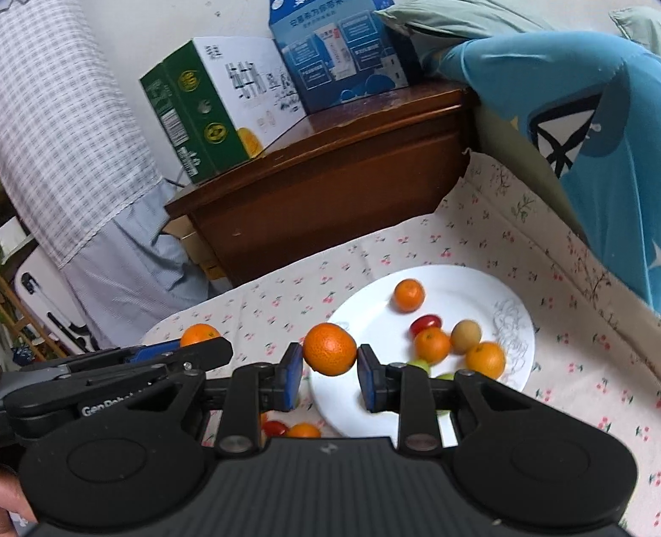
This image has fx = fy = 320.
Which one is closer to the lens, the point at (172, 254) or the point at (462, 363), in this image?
The point at (462, 363)
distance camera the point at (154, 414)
0.060m
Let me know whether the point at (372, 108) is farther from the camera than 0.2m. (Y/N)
Y
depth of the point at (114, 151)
0.568m
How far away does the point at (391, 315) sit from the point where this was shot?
0.319m
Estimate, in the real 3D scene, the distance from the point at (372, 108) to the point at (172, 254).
0.534m
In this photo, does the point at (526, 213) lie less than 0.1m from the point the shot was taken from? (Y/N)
N
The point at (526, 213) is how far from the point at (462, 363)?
0.160m
